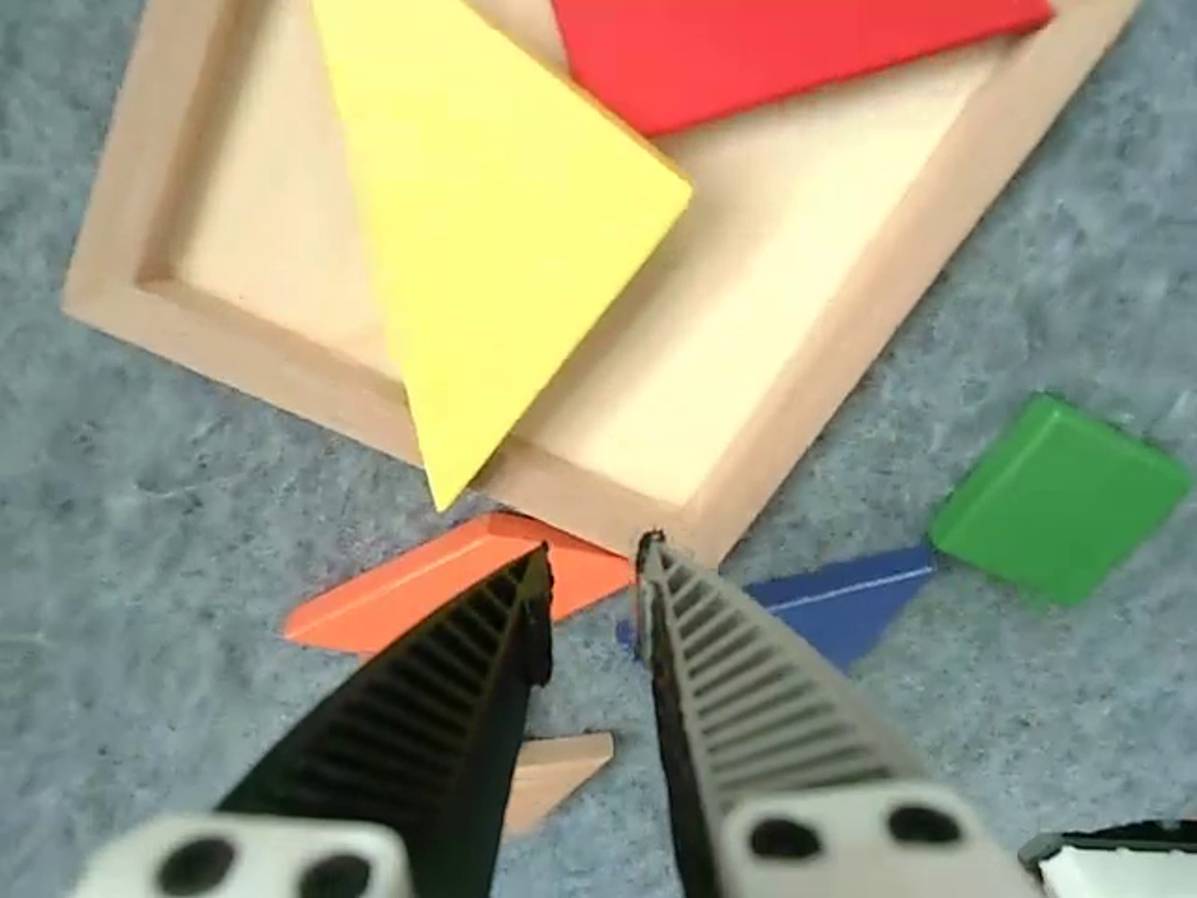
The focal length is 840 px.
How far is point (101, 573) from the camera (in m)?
0.170
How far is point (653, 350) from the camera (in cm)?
14.9
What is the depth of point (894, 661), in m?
0.192
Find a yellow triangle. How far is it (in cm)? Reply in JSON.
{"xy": [496, 208], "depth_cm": 12.2}
